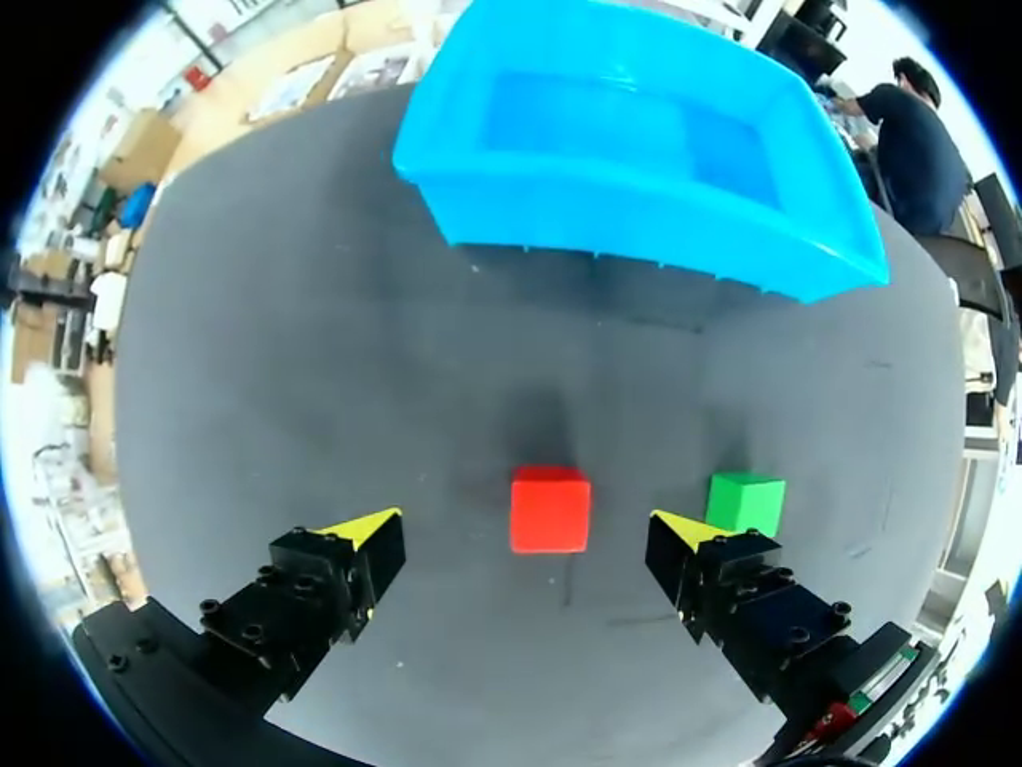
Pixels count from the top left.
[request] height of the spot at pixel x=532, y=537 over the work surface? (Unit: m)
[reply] 0.029
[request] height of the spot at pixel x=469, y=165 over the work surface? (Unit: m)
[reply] 0.068
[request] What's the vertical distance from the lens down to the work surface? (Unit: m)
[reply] 0.152
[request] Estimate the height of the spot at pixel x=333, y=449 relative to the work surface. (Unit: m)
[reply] 0.000
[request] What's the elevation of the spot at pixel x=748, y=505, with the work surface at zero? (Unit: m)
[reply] 0.029
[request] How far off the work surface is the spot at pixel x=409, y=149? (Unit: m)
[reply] 0.068
